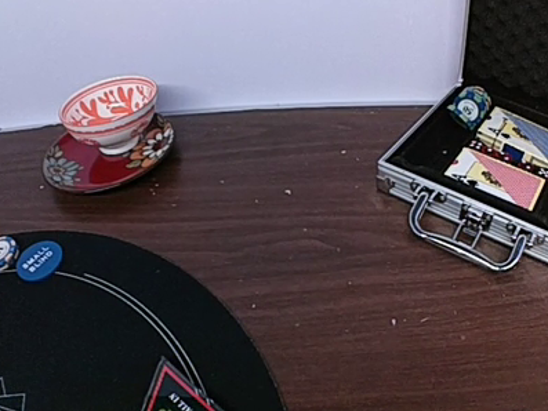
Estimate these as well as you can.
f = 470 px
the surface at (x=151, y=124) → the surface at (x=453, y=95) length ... 35.5 cm
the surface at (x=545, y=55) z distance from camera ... 44.0 cm
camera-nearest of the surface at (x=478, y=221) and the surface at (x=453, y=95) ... the surface at (x=478, y=221)
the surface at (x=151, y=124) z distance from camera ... 53.0 cm
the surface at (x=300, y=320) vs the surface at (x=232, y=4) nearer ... the surface at (x=300, y=320)
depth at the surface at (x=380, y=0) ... 51.0 cm
